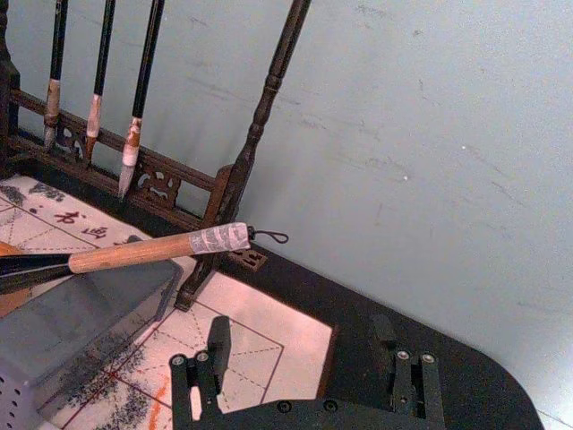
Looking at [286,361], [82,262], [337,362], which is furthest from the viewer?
[337,362]

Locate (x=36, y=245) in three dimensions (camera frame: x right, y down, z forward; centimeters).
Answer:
(-22.5, 2.7, 31.7)

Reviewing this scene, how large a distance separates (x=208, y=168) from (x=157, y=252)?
0.249 metres

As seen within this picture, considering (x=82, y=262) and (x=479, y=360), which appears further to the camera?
(x=479, y=360)

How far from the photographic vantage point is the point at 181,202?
45.6cm

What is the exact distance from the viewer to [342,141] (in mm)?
384

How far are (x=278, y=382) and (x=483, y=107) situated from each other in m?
0.313

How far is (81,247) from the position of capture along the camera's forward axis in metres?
0.333

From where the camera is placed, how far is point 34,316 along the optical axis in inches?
7.35

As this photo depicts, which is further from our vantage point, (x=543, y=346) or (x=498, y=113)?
(x=543, y=346)

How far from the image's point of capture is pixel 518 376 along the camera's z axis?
423 mm

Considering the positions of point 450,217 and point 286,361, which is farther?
point 450,217

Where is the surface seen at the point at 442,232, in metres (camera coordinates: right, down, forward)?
(0.175, 0.019, 0.387)

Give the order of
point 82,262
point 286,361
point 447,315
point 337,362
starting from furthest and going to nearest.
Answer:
point 447,315 > point 337,362 > point 286,361 > point 82,262

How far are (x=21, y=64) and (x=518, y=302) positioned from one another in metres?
0.677

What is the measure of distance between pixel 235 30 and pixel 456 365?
0.432m

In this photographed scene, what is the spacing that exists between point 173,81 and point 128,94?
66 millimetres

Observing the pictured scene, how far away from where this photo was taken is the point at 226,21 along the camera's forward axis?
37.3 cm

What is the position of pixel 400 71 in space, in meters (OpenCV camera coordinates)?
(0.114, -0.142, 0.345)

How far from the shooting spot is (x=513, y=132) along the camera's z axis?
13.25 inches

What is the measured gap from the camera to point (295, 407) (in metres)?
0.099

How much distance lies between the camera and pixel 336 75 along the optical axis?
0.362m

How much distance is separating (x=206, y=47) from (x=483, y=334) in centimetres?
46.3
